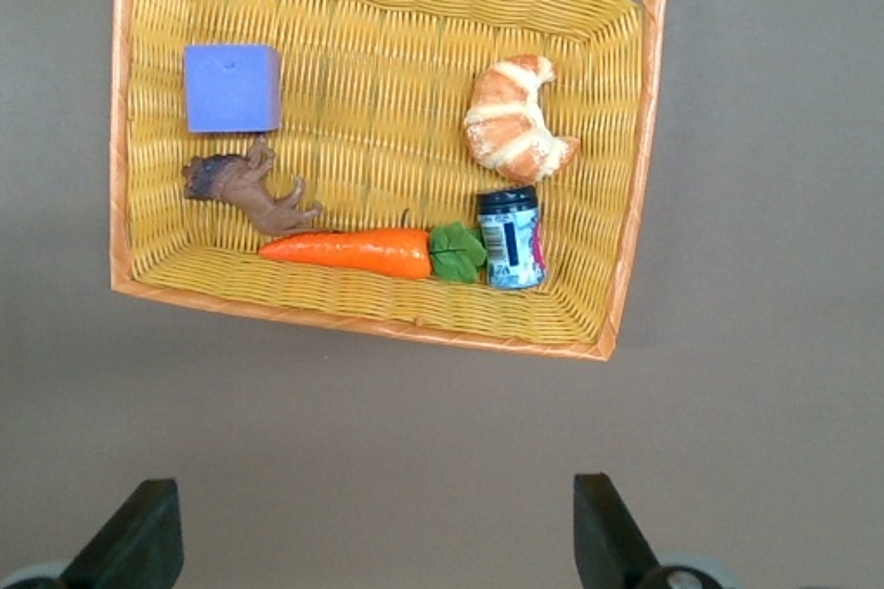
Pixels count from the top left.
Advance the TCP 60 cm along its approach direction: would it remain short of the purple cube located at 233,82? No
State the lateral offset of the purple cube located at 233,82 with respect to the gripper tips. Left 12.3 cm
